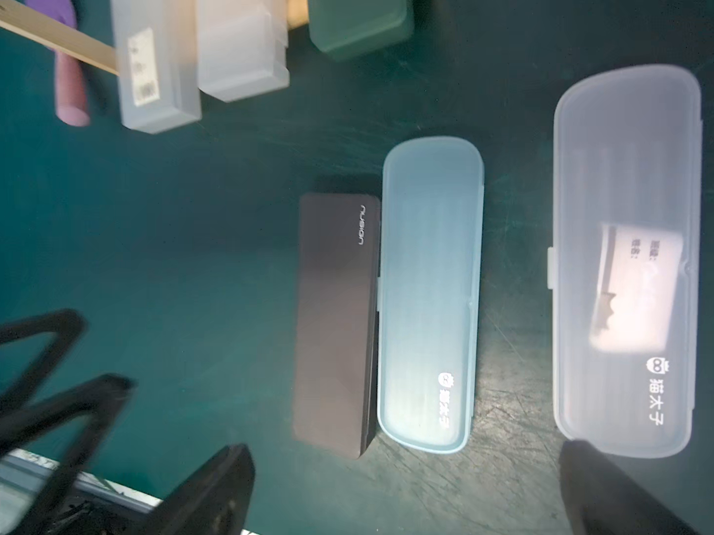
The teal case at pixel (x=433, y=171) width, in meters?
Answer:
around 0.075 m
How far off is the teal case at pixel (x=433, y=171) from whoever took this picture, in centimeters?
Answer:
around 23.9 cm
